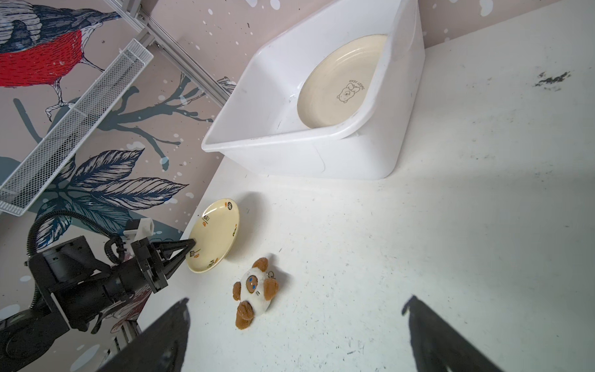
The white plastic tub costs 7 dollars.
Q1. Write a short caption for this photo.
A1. Robot gripper holding a plate over a table

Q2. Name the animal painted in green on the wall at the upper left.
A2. It's a bird, but red and blue, not green.

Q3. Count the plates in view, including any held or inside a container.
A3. There are two plates.

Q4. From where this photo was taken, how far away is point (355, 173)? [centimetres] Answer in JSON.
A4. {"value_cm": 33.5}

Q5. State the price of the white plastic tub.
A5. 7 dollars

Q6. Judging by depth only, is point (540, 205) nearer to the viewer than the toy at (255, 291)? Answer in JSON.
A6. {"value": true}

